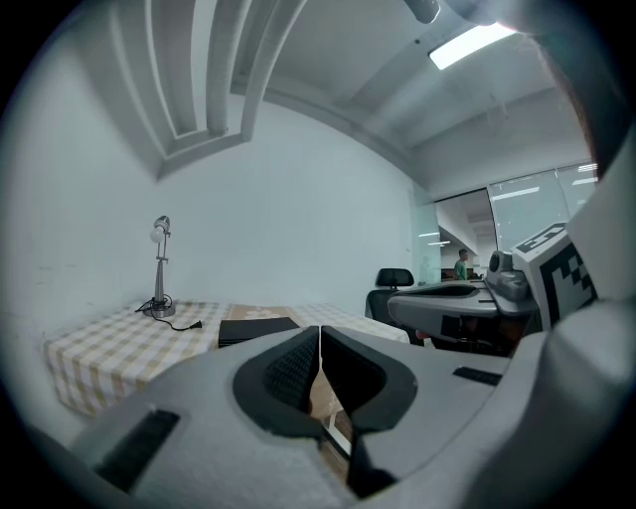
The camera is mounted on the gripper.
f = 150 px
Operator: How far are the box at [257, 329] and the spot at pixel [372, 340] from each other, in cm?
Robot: 34.1 cm
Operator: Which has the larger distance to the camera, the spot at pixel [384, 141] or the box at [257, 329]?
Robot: The spot at pixel [384, 141]
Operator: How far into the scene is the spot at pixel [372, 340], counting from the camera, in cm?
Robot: 8.1 cm
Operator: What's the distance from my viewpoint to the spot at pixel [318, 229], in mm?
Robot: 1077 mm
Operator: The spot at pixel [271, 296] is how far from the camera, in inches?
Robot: 34.9 in
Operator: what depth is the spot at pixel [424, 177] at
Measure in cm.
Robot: 218.0 cm
